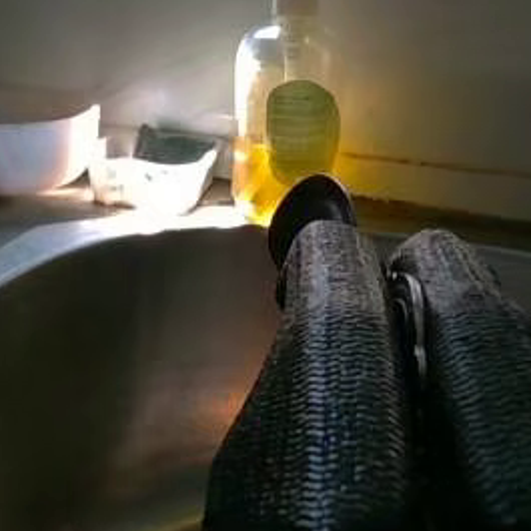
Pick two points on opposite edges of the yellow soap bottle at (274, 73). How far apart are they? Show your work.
True span ≈ 6.2 cm
Edge pixels: (235, 73), (329, 75)
Apparent span = √((329 − 235)² + (75 − 73)²) = 94 px
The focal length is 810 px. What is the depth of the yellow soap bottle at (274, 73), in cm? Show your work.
Distance from the camera = focal length × true span ÷ apparent span = 810 × 6.2 ÷ 94 = 53.4 cm
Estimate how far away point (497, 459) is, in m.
0.061
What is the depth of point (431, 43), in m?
0.563
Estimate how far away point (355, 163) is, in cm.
59.8
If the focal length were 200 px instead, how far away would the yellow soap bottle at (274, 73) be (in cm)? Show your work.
Distance from the camera = focal length × true span ÷ apparent span = 200 × 6.2 ÷ 94 = 13.2 cm
